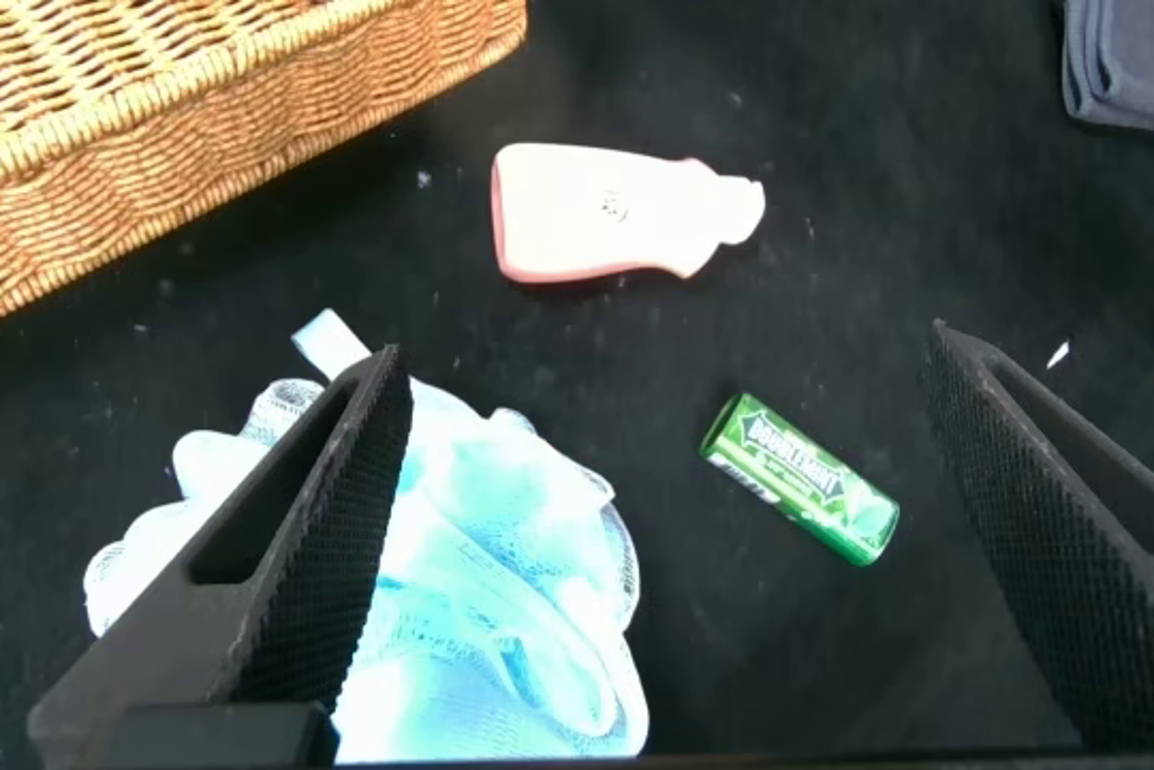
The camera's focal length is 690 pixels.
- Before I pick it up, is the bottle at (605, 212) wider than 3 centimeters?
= Yes
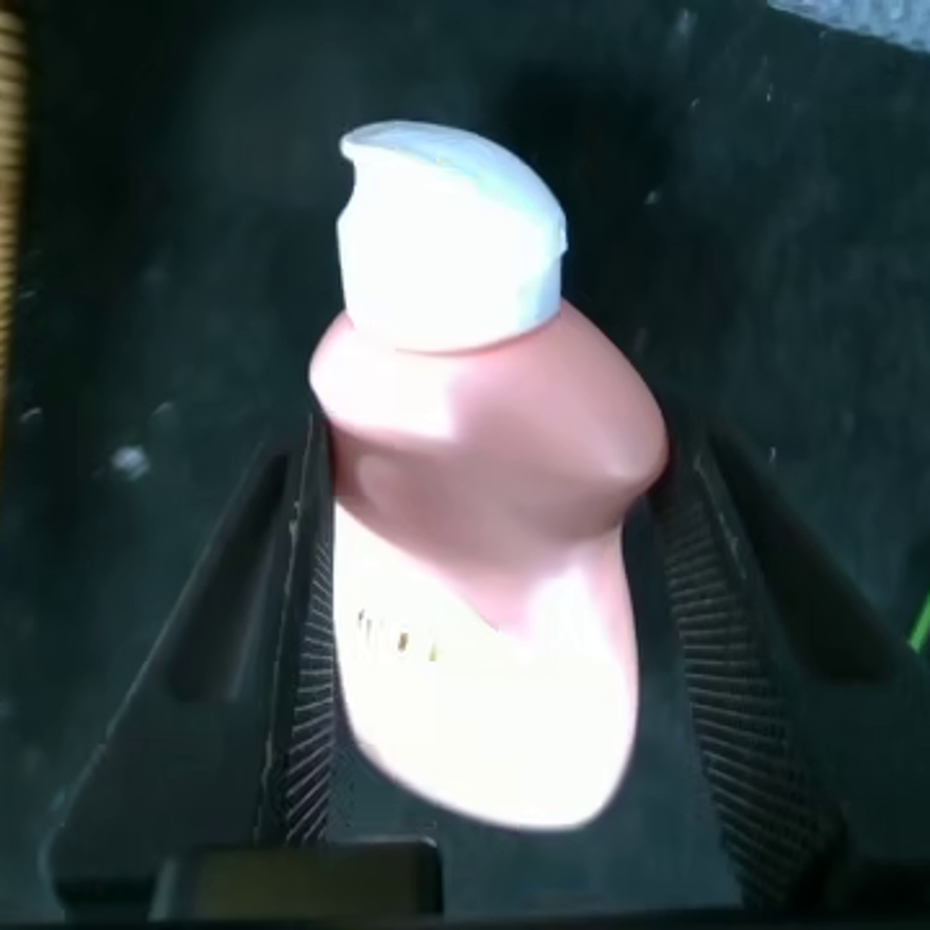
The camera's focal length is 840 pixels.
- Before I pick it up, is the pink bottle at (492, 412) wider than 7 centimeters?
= No
